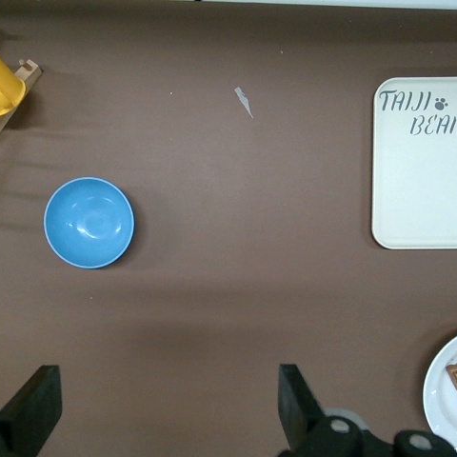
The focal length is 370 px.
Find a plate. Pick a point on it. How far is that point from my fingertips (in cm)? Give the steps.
Where the fingertips would meet: at (171, 372), depth: about 16.4 cm
Plate: at (433, 123), depth: about 56.9 cm
Forward = object depth - fingertip depth = 56.9 - 16.4 = 40.5 cm
Right of the fingertips: about 38.3 cm
Down from the fingertips: about -23.3 cm
Distance = sqrt(forward^2 + right^2 + down^2) = sqrt(40.5^2 + 38.3^2 + (-23.3)^2) = 60.4 cm
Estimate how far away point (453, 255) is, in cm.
57.8
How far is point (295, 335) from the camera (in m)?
0.59
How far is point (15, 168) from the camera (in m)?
0.59
